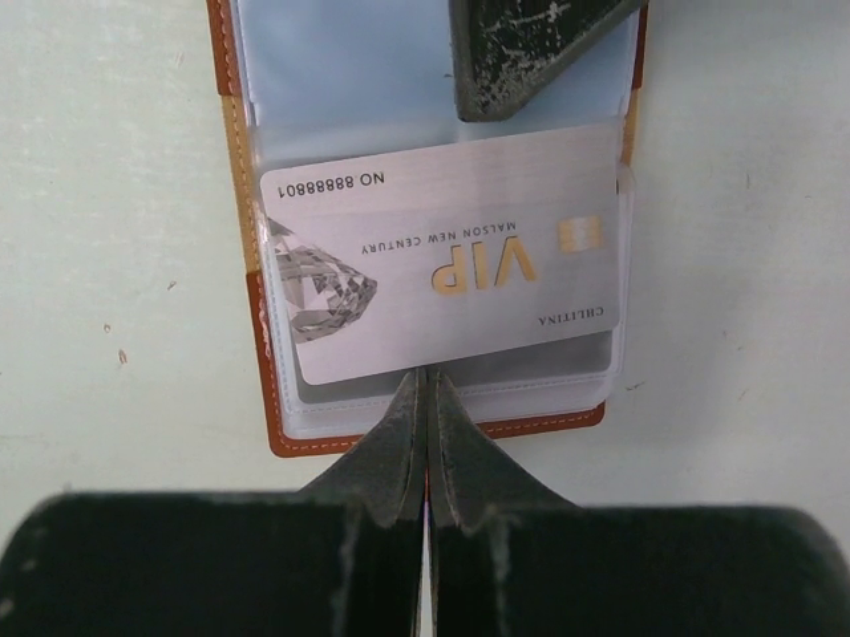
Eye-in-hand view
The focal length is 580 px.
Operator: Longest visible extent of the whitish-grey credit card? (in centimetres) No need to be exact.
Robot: Approx. 9 centimeters
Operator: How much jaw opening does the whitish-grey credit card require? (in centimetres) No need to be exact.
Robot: Approx. 5 centimeters
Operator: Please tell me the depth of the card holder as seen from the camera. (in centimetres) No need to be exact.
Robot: Approx. 16 centimeters
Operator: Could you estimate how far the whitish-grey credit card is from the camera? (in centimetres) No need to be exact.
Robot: Approx. 14 centimeters
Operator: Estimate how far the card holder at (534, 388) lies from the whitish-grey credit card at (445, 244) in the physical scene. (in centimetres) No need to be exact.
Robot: Approx. 5 centimeters
